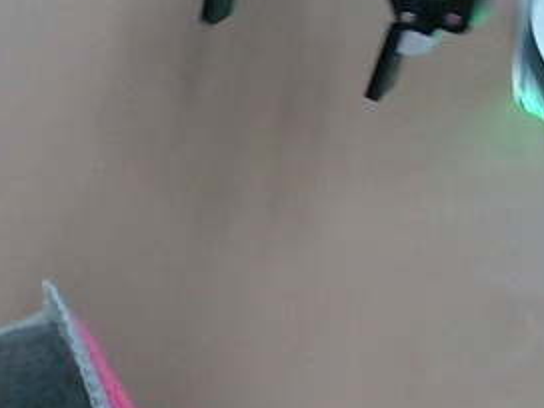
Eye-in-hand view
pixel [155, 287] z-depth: 60.3 centimeters.
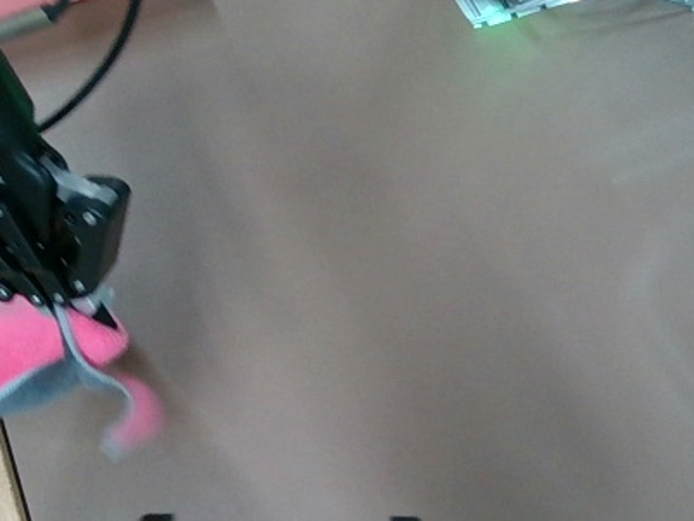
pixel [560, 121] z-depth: 76.3 centimeters.
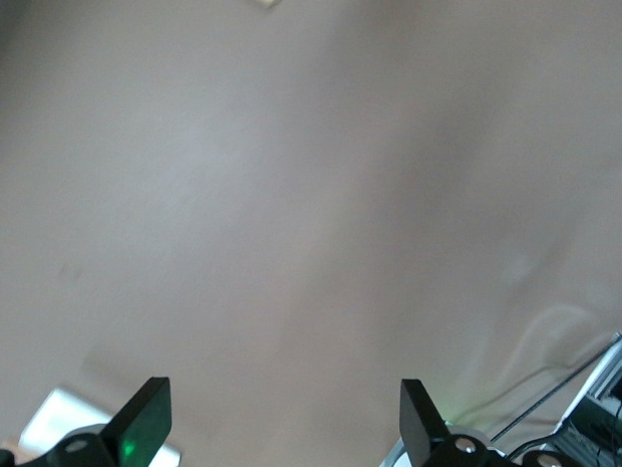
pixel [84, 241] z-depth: 60.3 centimeters.
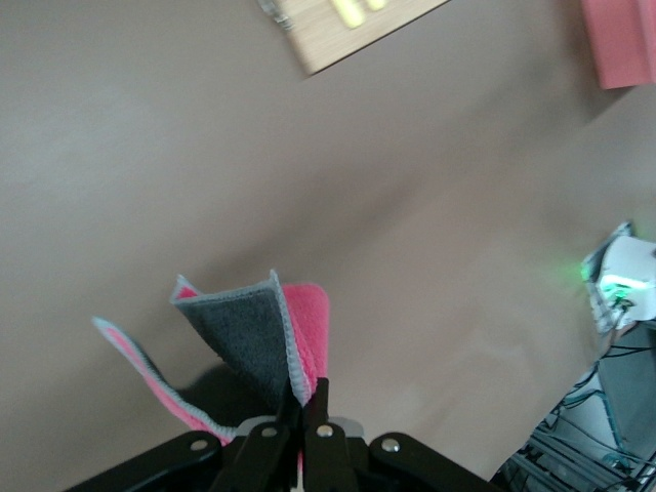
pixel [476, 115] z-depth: 70.1 centimeters.
